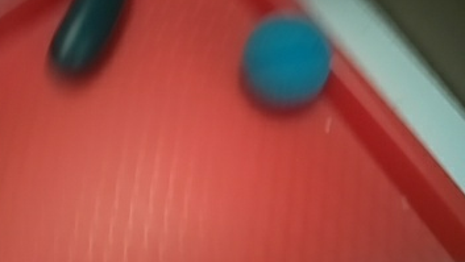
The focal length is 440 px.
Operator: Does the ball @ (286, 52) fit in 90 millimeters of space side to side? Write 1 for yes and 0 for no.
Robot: 1
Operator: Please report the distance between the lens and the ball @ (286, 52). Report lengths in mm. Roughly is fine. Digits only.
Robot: 185
